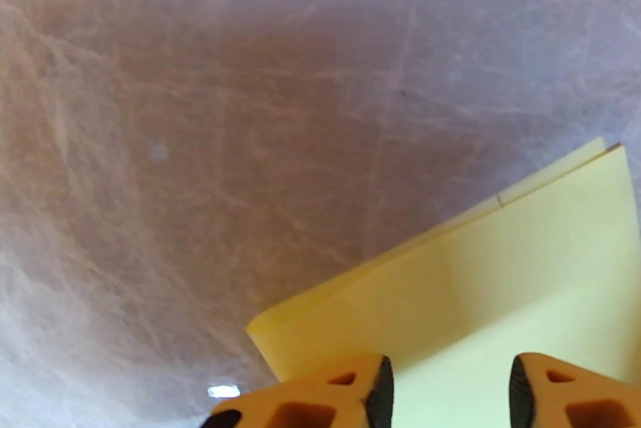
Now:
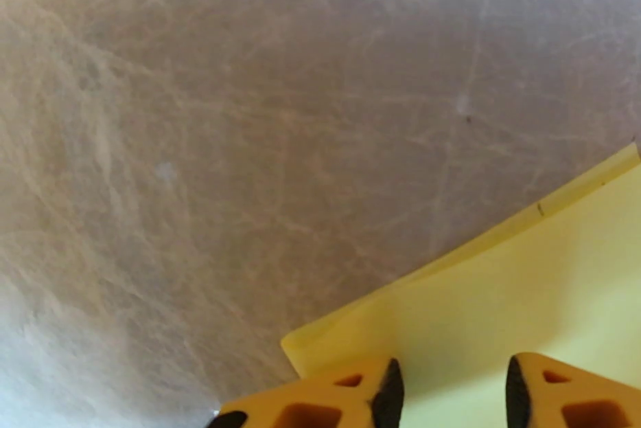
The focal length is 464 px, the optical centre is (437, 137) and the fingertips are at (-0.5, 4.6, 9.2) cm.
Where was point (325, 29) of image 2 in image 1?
[259, 8]
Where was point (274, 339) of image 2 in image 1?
[221, 312]
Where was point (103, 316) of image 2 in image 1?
[67, 291]
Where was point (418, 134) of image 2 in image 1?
[352, 109]
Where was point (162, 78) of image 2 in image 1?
[111, 63]
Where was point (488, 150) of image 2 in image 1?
[425, 124]
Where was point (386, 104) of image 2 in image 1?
[319, 80]
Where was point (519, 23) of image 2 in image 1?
out of view
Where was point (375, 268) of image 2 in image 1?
[313, 242]
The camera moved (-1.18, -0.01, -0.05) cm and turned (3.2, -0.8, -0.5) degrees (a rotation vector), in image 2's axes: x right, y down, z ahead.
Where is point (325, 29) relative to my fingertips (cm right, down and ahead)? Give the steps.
In image 1: (259, 8)
Lens distortion: too large to triangulate
Depth ≈ 8.4 cm
Right of the camera = (x - centre x) × depth / focal length = (325 - 437) × 8.4 / 464 = -2.0 cm
Down from the camera = (y - centre y) × depth / focal length = (29 - 137) × 8.4 / 464 = -2.0 cm
Offset = (right, down, depth) - fingertips = (-2.0, -2.0, 8.4) - (-0.5, 4.6, 9.2) = (-1.5, -6.6, -0.8) cm
Is that point where the fingertips would close? no
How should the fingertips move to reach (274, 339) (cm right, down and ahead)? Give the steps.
In image 1: (221, 312)
Lens distortion: too large to triangulate
Depth ≈ 8.4 cm
Right of the camera ≈ -3.4 cm
Down from the camera ≈ 4.1 cm
Offset = (right, down, depth) - fingertips = (-3.4, 4.1, 8.4) - (-0.5, 4.6, 9.2) = (-2.9, -0.5, -0.8) cm
Is that point where the fingertips would close? maybe
